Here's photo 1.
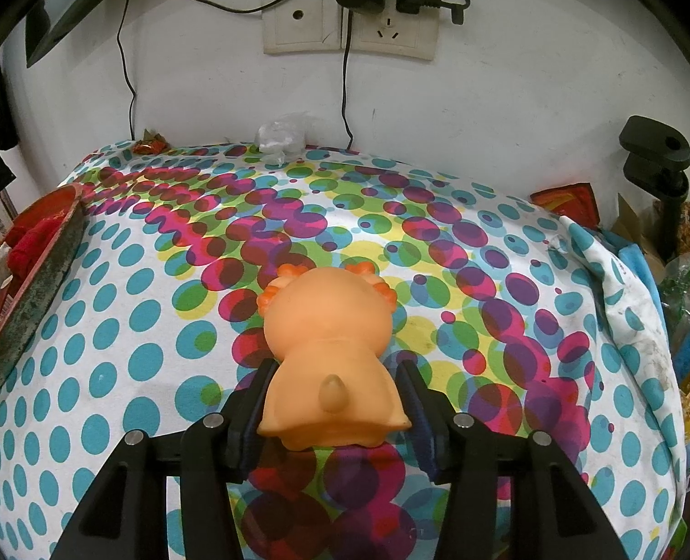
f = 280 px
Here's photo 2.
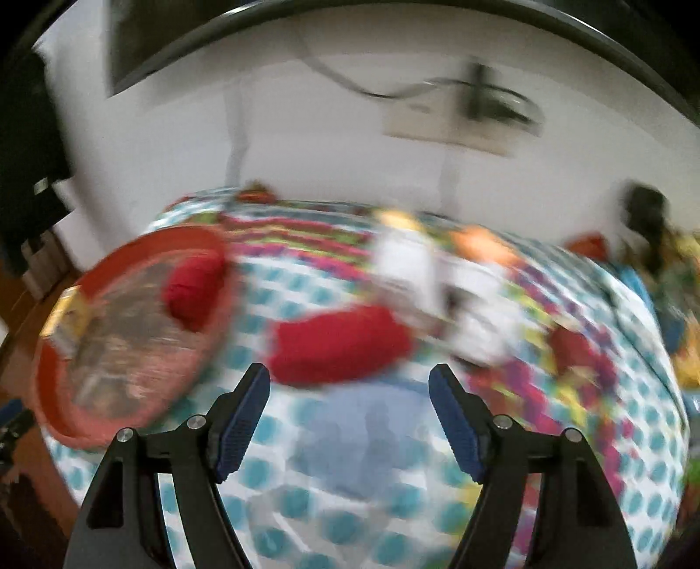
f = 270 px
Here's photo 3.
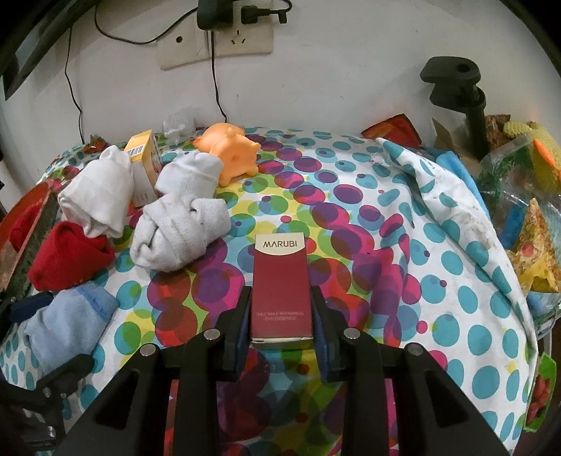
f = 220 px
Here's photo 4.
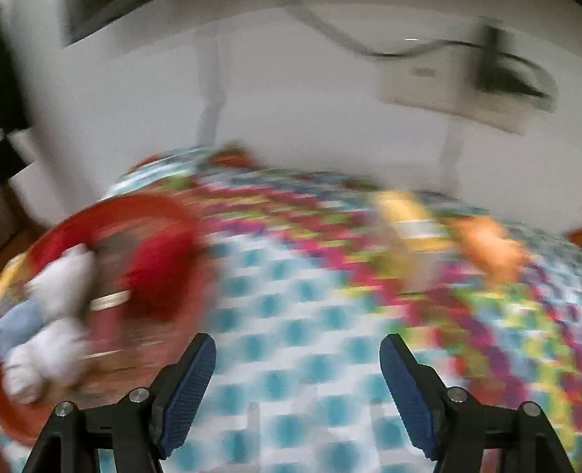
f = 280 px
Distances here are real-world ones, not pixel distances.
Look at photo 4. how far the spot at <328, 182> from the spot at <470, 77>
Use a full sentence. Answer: The spot at <328, 182> and the spot at <470, 77> sit about 25 centimeters from each other.
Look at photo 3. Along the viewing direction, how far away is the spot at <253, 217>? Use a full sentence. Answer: In camera coordinates, the spot at <253, 217> has a depth of 17 centimeters.
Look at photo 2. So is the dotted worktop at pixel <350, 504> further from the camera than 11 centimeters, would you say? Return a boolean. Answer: true
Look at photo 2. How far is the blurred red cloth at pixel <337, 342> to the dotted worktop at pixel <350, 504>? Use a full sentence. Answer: A straight line from the blurred red cloth at pixel <337, 342> to the dotted worktop at pixel <350, 504> would be 11 centimeters long.
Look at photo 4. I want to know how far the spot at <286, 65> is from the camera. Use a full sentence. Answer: The camera is separated from the spot at <286, 65> by 30 centimeters.
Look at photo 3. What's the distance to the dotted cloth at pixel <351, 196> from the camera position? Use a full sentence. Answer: In camera coordinates, the dotted cloth at pixel <351, 196> has a depth of 18 centimeters.
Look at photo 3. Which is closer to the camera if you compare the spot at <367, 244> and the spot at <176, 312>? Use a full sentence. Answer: Measured from the camera, the closer of the spot at <367, 244> and the spot at <176, 312> is the spot at <176, 312>.
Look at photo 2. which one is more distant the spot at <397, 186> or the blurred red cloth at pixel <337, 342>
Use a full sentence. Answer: Looking at the spot at <397, 186> and the blurred red cloth at pixel <337, 342>, the one further back is the spot at <397, 186>.
